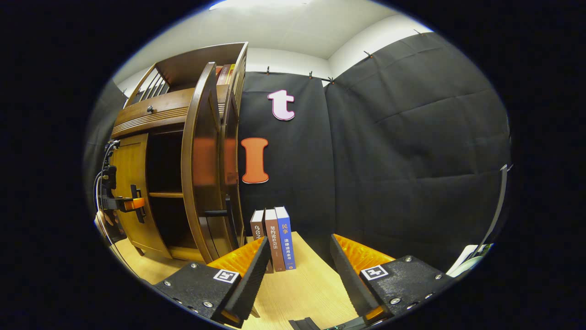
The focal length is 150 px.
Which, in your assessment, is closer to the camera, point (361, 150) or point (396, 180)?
point (396, 180)

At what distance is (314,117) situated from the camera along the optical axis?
105.0cm

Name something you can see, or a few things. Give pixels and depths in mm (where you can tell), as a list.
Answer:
- shoe cabinet (174, 114)
- black cloth wall (411, 161): 539 mm

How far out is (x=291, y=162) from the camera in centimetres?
99.0

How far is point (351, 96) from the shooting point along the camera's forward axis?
0.889 metres

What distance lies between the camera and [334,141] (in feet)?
3.487

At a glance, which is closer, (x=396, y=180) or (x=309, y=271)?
(x=309, y=271)

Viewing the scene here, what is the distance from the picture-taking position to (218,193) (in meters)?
0.358

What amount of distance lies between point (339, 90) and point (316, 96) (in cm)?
21.1

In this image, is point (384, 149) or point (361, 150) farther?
point (361, 150)

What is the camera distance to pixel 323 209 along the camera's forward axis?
1007 mm

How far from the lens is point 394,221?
23.36 inches

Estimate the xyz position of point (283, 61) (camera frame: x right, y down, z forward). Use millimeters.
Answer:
(-151, -1729, 1552)

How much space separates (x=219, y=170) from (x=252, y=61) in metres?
1.960

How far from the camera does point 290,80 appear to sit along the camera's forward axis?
3.404ft

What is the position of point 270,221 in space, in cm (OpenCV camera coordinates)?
(-7.9, 20.4, 46.2)

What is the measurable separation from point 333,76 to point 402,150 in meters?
1.848

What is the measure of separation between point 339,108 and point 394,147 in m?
0.596
